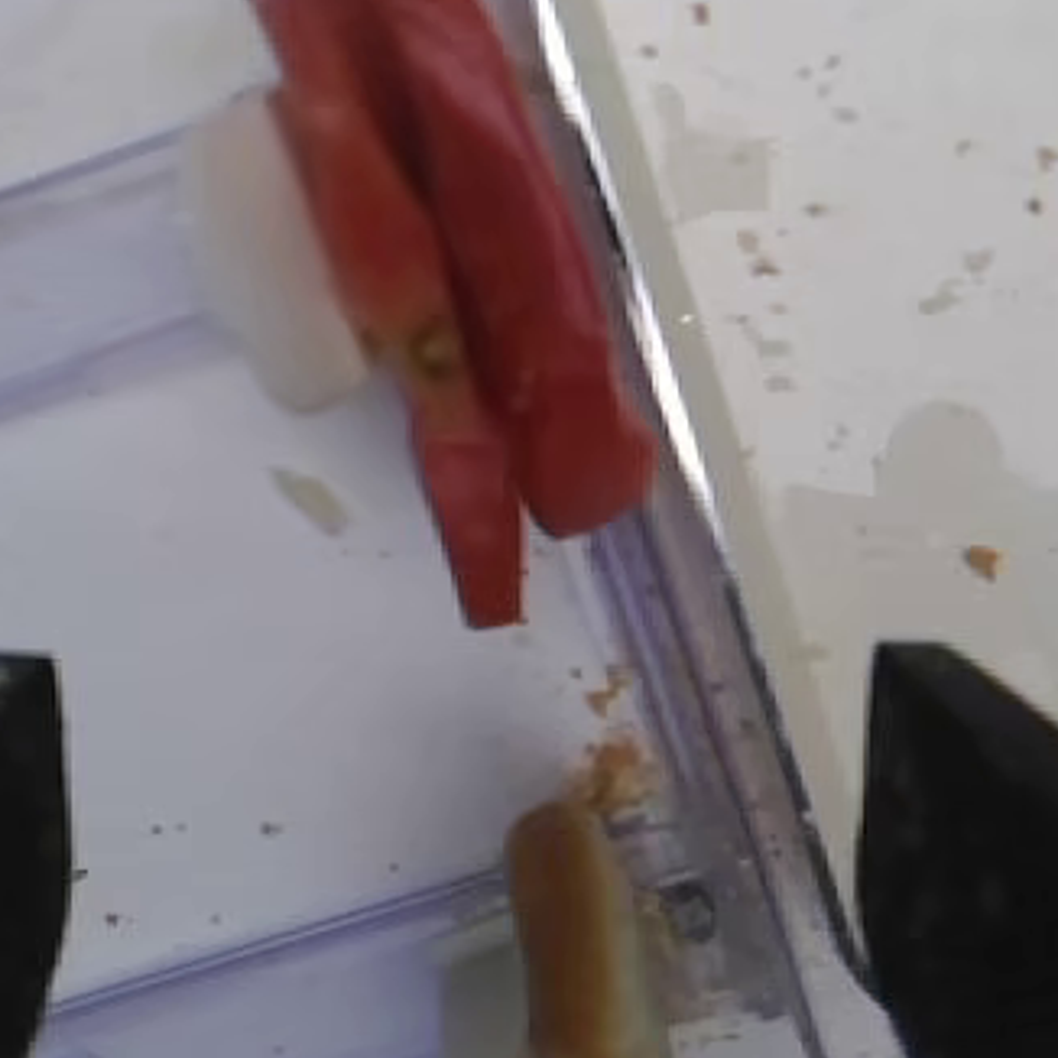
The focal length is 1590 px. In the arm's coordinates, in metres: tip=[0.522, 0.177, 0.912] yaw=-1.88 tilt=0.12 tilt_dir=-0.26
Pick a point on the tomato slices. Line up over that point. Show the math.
Tomato slices: at (452, 339)
Where the gripper would land: (459, 456)
Error right in the picture ≈ -0.001 m
Error up in the picture ≈ 0.016 m
Picture right, in the arm's axes = (cos(yaw), sin(yaw)) = (cos(-1.88), sin(-1.88)) = (-0.304, -0.953)
Picture up, in the arm's axes = (-sin(yaw), cos(yaw)) = (0.953, -0.304)
Move = error right * picture right + error up * picture up = -0.001 * (-0.304, -0.953) + 0.016 * (0.953, -0.304) = (0.016, -0.004) m
Target = tip + move = (0.522, 0.177) + (0.016, -0.004) = (0.538, 0.173) m
Distance to move = sqrt(0.016^2 + (-0.004)^2) = 0.016 m
Lined up before the move (within 0.02 m)? 0.016 < 0.02, so yes
